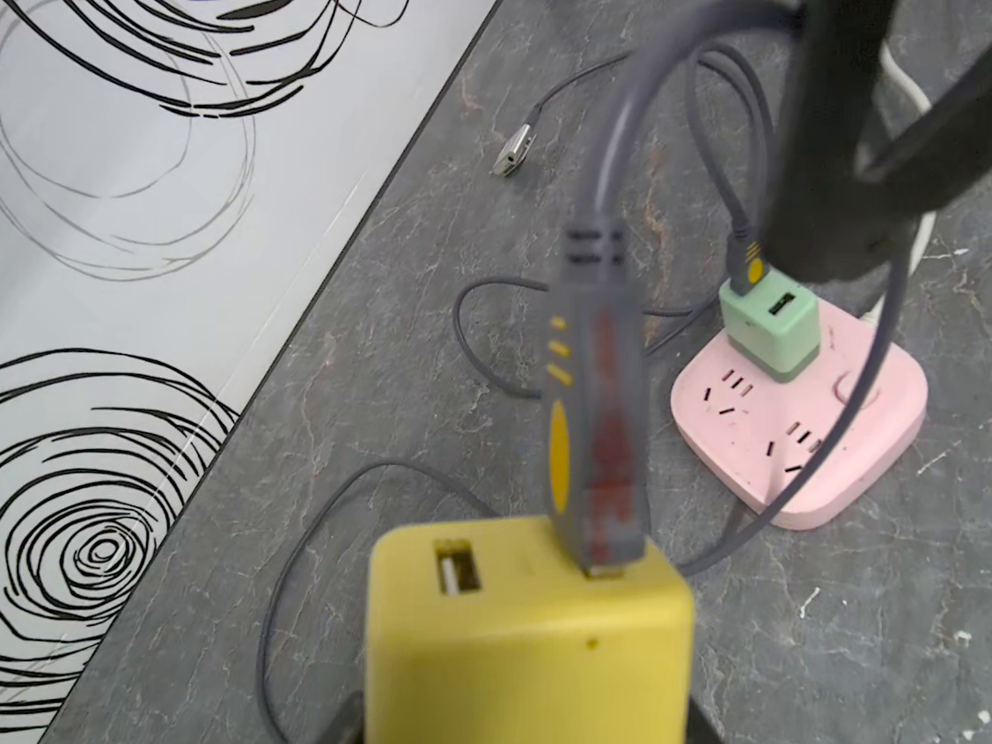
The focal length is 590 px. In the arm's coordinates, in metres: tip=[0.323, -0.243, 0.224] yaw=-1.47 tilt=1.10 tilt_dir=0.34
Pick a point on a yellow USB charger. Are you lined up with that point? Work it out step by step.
Yellow USB charger: pixel (523, 667)
Going straight down, the gripper lands at: (519, 713)
Gap right in the picture ≈ 0.014 m
Gap up in the picture ≈ 0.002 m
Picture right, in the arm's axes = (cos(yaw), sin(yaw)) = (cos(-1.47), sin(-1.47)) = (0.101, -0.995)
Picture up, in the arm's axes = (-sin(yaw), cos(yaw)) = (0.995, 0.101)
Move = gap right × picture right + gap up × picture up = 0.014 × (0.101, -0.995) + 0.002 × (0.995, 0.101) = (0.003, -0.014) m
New position = tip + move = (0.323, -0.243) + (0.003, -0.014) = (0.326, -0.257) m
Length of the move = √(0.003² + (-0.014)²) = 0.014 m
Lined up (within 0.02 m)? 0.014 < 0.02, so yes
